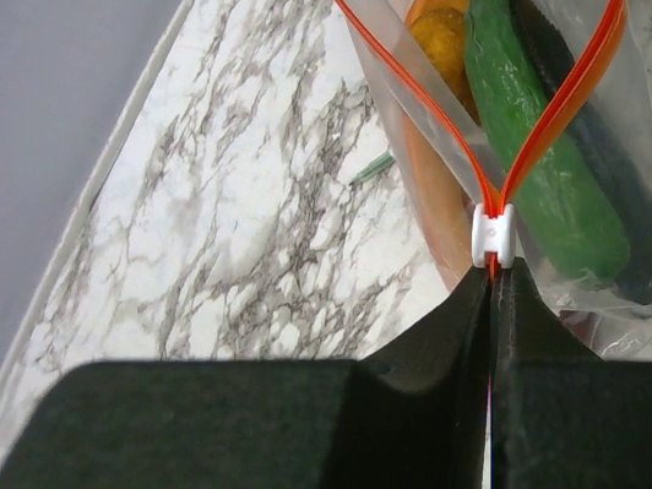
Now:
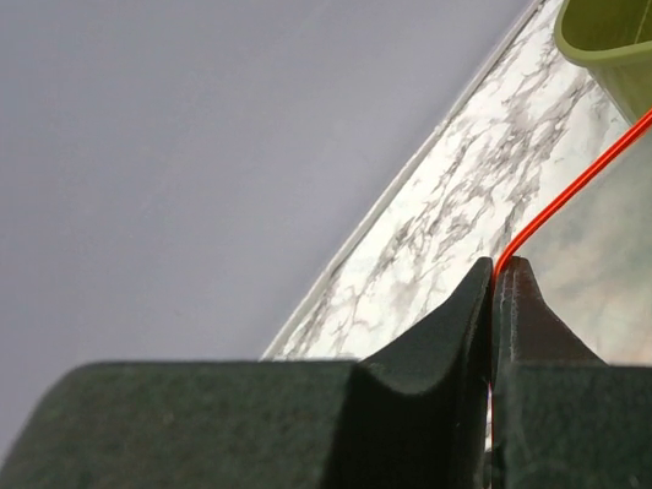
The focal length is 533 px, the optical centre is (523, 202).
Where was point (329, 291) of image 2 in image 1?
[87, 229]
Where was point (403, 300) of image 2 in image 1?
[186, 221]
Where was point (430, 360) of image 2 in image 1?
on the gripper
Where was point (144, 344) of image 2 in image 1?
out of view
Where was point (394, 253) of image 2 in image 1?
[161, 165]
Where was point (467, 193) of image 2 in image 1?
[239, 73]
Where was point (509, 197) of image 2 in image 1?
[291, 71]
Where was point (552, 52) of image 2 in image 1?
out of view
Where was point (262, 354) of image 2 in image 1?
[19, 325]
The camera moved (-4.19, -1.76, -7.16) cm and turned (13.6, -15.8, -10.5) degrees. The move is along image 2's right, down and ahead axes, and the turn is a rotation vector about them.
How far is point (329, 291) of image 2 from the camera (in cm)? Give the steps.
In image 1: (87, 229)
Lens distortion: too large to triangulate
Depth ≈ 73.5 cm
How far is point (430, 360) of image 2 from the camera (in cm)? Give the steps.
In image 1: it moves with the camera, so can't triangulate
Depth ≈ 7.9 cm
